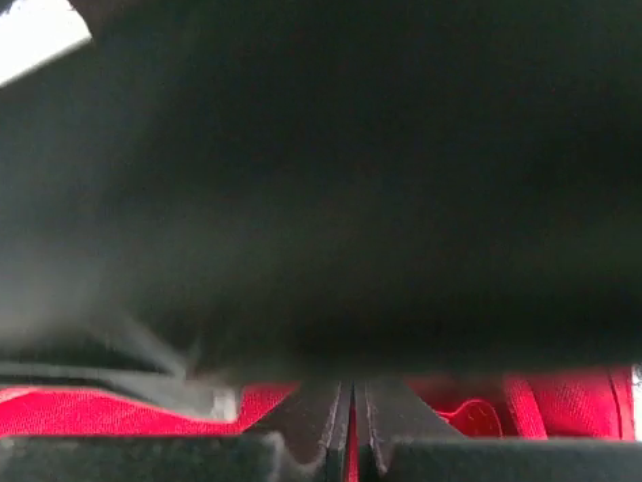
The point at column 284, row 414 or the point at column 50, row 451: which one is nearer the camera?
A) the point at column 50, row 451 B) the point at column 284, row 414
A)
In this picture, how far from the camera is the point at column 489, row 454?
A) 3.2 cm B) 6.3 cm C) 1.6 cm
A)
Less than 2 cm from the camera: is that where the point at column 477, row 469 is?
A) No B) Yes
A)
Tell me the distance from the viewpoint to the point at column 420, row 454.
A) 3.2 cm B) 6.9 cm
A)
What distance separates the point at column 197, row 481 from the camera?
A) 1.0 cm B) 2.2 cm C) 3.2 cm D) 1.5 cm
C)
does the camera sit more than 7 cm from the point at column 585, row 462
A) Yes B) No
B)
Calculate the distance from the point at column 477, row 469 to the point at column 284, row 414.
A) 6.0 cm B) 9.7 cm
A)
